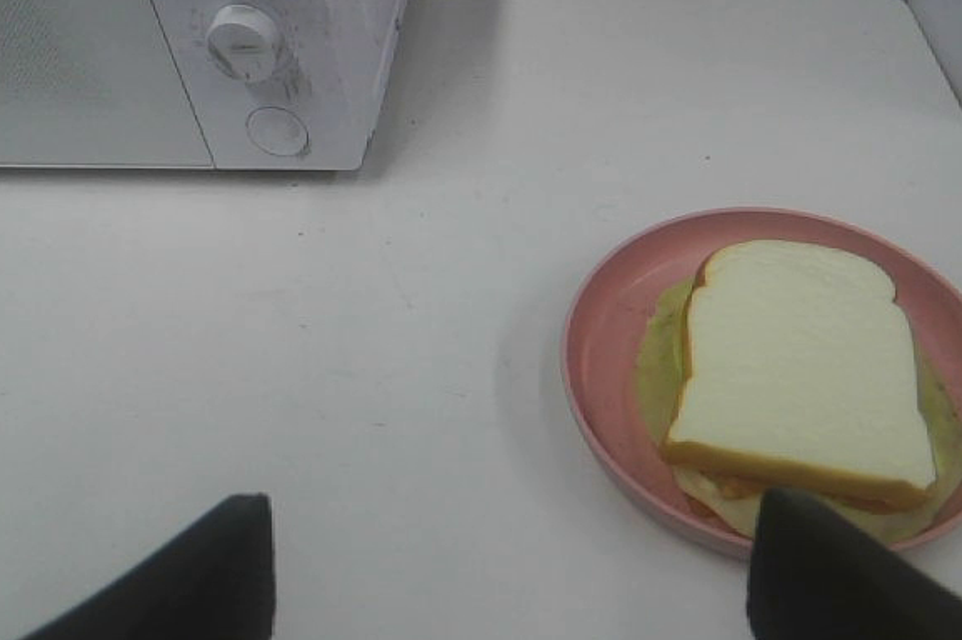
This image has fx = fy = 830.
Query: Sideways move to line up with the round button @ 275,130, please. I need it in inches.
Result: left 5.2 in
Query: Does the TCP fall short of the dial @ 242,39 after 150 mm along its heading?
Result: yes
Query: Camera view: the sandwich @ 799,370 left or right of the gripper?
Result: right
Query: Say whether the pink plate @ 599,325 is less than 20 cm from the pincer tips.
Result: no
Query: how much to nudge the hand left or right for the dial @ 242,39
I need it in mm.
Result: left 132 mm
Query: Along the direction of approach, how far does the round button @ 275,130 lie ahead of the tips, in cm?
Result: ~41.2 cm
